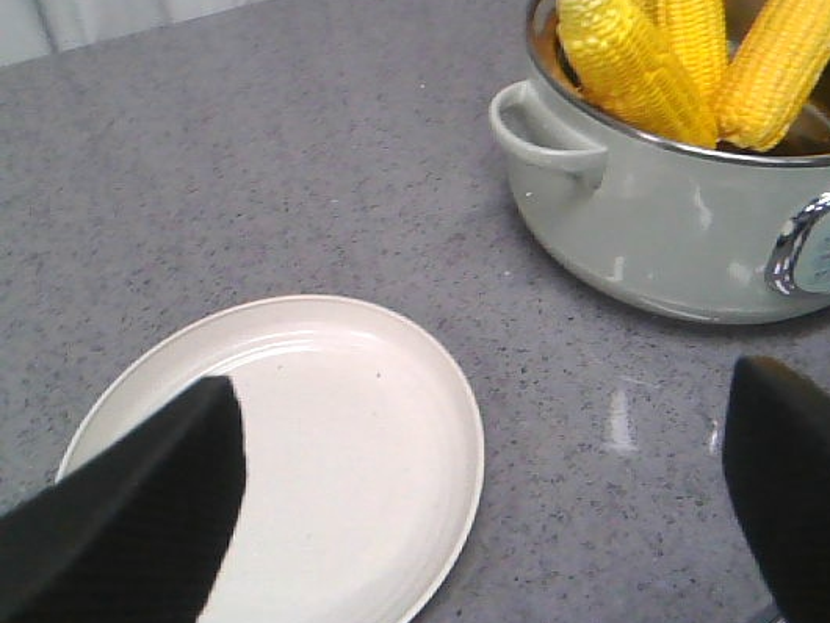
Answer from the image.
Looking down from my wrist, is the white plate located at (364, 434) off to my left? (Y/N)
Y
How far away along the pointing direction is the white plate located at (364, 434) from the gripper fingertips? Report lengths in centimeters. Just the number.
22.7
